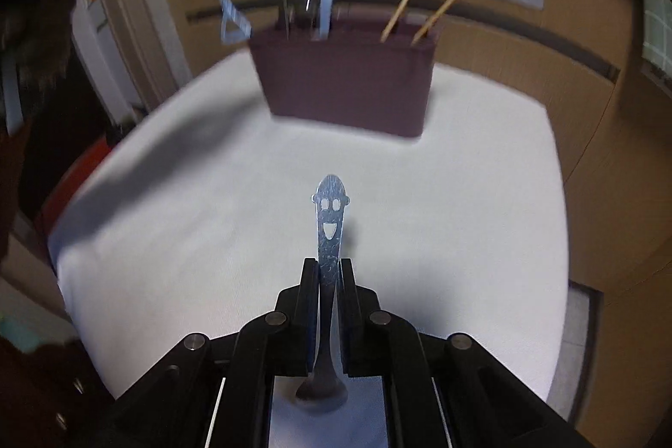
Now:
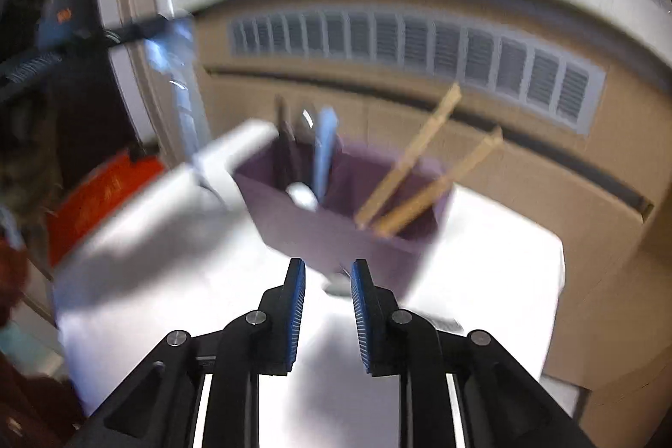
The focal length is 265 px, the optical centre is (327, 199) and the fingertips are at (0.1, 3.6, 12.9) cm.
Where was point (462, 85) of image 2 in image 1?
out of view
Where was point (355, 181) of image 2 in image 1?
[357, 31]
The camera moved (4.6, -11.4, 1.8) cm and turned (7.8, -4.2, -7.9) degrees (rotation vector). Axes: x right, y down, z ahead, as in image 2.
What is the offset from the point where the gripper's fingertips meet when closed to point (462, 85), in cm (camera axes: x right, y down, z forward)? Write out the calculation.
Same point in image 1: out of view, so can't triangulate
Depth by eye ~ 26.4 cm
Right of the camera ~ 15.9 cm
Down from the camera ~ -13.4 cm
From the fingertips = (right, down, depth) - fingertips = (15.9, -13.4, 26.4) - (0.1, 3.6, 12.9) = (15.8, -17.0, 13.5) cm
If I closed now, would that point be between the fingertips? no
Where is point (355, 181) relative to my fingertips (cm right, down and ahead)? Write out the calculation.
Same point in image 1: (357, 31)
Lens distortion: too large to triangulate
Depth by eye ~ 26.7 cm
Right of the camera = (x - centre x) * depth / focal length = (355 - 327) * 26.7 / 265 = 2.8 cm
Down from the camera = (y - centre y) * depth / focal length = (181 - 199) * 26.7 / 265 = -1.8 cm
From the fingertips = (right, down, depth) - fingertips = (2.8, -1.8, 26.7) - (0.1, 3.6, 12.9) = (2.7, -5.4, 13.8) cm
If I closed now, would that point be between the fingertips? no
